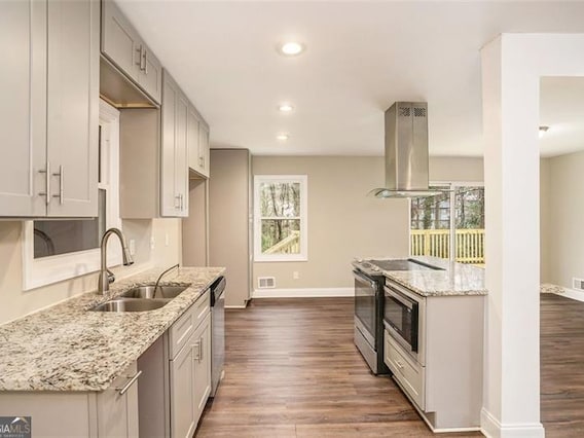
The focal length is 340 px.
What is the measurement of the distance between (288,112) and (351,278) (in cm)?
355

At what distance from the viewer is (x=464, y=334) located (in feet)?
7.32

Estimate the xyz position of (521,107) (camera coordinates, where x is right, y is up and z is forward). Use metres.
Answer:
(1.39, 0.67, 2.06)

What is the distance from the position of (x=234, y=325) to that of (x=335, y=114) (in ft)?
9.53

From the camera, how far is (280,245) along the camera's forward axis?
6226 mm

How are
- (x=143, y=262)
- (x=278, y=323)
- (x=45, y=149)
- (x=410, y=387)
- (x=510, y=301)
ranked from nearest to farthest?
(x=45, y=149), (x=510, y=301), (x=410, y=387), (x=143, y=262), (x=278, y=323)

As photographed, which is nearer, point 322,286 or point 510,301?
point 510,301

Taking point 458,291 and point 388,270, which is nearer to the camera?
point 458,291

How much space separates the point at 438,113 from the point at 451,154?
267cm

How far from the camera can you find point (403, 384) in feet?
8.52

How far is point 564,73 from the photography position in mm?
2079

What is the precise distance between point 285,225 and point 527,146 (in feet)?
14.7

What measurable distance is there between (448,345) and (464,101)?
2292 mm

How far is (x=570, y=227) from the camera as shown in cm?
565

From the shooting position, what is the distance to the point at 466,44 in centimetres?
217

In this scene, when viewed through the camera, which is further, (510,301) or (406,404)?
(406,404)

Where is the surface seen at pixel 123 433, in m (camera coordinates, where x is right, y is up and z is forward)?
(-0.57, -0.73, 1.18)

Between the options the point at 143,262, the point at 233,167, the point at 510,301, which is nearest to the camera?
the point at 510,301

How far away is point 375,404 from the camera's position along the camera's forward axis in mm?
2564

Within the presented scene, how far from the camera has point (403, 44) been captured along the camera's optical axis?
2.17 meters

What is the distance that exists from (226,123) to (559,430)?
155 inches

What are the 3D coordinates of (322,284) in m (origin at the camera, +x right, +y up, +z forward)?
(0.55, -1.17, 6.17)

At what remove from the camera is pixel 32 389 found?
985 mm
